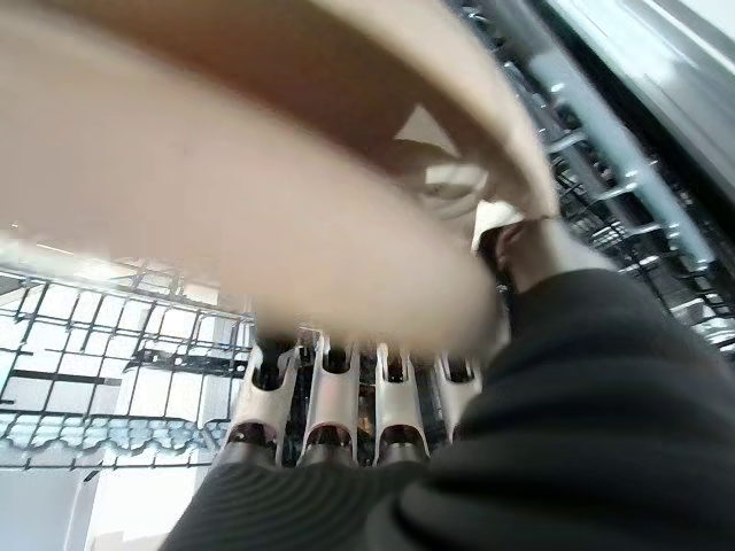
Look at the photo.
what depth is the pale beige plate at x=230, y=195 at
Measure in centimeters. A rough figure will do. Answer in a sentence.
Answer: Measured from the camera, the pale beige plate at x=230, y=195 is 6 centimeters away.
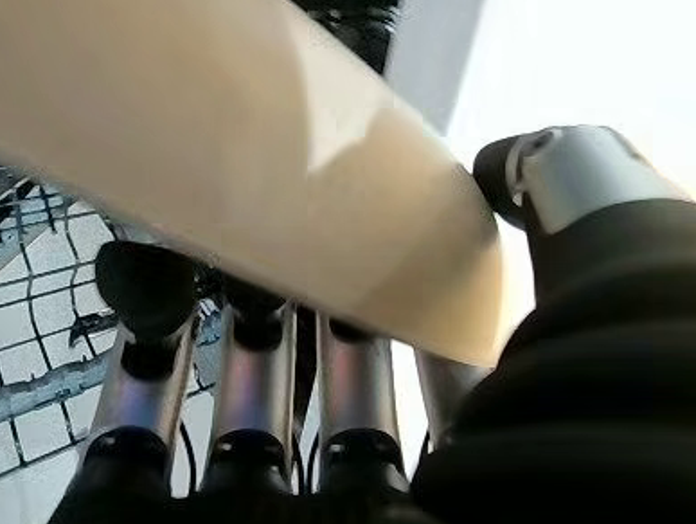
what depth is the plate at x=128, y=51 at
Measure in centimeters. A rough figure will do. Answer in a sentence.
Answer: Measured from the camera, the plate at x=128, y=51 is 6 centimeters away.
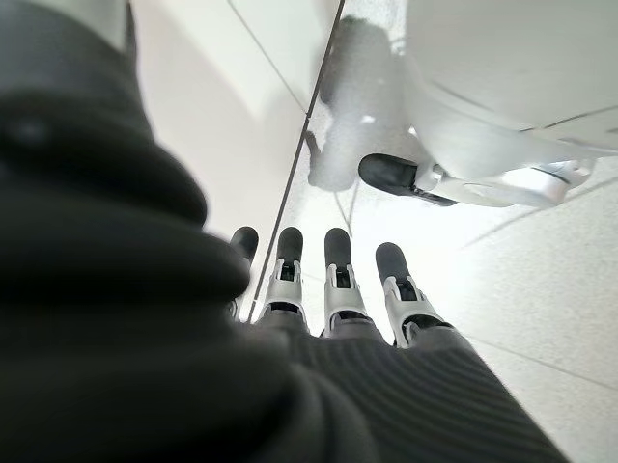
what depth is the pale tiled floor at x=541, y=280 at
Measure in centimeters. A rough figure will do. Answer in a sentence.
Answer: Measured from the camera, the pale tiled floor at x=541, y=280 is 48 centimeters away.
